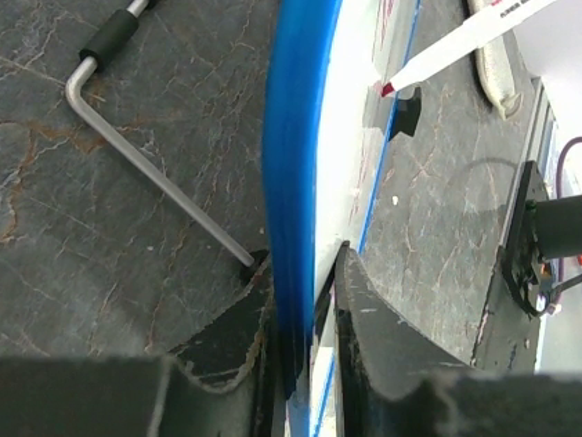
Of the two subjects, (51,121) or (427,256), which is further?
(427,256)

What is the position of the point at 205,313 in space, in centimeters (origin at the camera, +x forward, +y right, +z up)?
(22.3, -3.4, -3.8)

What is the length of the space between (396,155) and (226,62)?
161 mm

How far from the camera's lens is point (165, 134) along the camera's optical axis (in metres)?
0.220

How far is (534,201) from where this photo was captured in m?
0.572

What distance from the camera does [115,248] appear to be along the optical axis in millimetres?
195

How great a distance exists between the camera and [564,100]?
77.8 cm

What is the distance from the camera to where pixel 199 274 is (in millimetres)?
224

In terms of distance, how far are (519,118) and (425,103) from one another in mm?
276

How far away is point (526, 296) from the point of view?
1.696 ft

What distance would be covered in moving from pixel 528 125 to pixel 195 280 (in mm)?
585

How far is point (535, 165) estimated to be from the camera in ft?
2.081

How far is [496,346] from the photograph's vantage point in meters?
0.462

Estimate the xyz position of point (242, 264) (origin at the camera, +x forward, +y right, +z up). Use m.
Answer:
(0.242, -0.021, -0.020)

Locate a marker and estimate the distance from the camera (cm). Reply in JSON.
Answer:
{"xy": [496, 14], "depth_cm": 16.4}

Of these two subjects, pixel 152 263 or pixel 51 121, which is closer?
pixel 51 121

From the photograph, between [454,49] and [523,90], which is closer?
[454,49]

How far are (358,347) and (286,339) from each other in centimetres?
1.9
